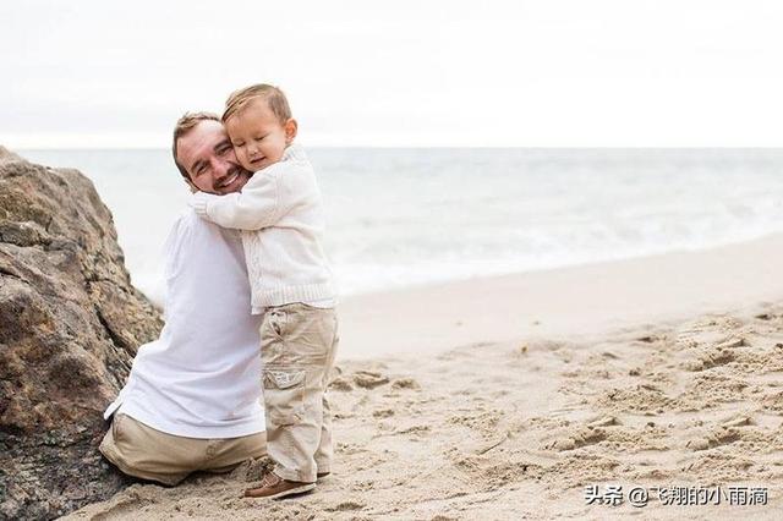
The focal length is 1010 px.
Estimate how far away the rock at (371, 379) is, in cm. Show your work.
Opposite edges: (353, 379), (389, 381)
Actual size ≈ 19.5 cm
Size in pixels = √((389 − 353)² + (381 − 379)²) = 36 px
Distance from the camera = focal length × actual size / size in pixels = 1010 × 19.5 / 36 = 547.1 cm
